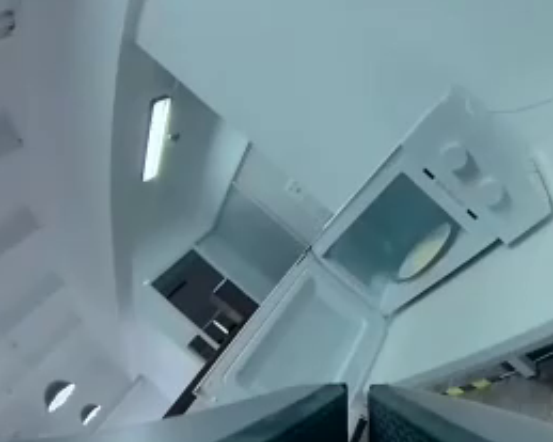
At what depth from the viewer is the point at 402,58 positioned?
769 mm

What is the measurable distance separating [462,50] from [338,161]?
522 mm

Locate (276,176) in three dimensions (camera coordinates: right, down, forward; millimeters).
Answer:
(-8, -577, 4207)

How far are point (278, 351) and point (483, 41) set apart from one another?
0.848 metres

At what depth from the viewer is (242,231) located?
5115 millimetres

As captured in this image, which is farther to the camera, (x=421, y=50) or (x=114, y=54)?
(x=114, y=54)

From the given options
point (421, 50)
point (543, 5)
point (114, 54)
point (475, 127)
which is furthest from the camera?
point (114, 54)

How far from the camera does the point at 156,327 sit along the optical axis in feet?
14.254

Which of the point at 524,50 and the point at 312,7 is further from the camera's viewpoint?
the point at 312,7

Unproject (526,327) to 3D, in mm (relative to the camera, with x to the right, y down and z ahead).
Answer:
(302, 135, 309)

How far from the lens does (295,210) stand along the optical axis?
4.316 meters

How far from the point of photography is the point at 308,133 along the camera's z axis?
107.2cm

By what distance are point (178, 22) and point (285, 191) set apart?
10.373 ft

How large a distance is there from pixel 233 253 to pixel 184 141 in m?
2.117

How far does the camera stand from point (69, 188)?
2541 millimetres

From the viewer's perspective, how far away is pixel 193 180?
15.214ft

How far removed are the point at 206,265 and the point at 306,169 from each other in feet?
14.123

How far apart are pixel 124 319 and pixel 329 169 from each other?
3.978 metres

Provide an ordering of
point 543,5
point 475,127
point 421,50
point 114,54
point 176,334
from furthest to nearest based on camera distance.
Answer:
point 176,334
point 114,54
point 421,50
point 543,5
point 475,127

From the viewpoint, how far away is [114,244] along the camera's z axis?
262.2 cm

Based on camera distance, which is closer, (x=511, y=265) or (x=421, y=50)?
(x=511, y=265)

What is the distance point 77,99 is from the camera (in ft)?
5.836

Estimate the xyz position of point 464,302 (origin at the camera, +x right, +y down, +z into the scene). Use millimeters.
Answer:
(322, 144, 487)
